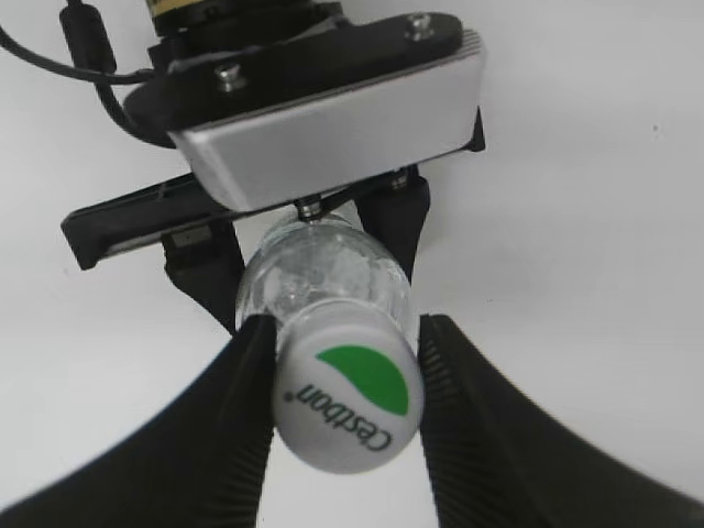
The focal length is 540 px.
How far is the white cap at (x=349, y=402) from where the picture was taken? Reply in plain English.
Around 10.8 cm.

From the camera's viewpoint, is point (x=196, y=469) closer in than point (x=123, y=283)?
yes

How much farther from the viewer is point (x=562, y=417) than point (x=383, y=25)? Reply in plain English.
17.6 cm more distance.

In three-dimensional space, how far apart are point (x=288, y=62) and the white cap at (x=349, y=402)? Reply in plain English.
About 7.7 cm, straight-line.

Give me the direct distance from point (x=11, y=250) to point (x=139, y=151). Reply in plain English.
Close to 7.8 cm.

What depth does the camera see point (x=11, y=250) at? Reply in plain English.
It's roughly 26.3 cm from the lens.

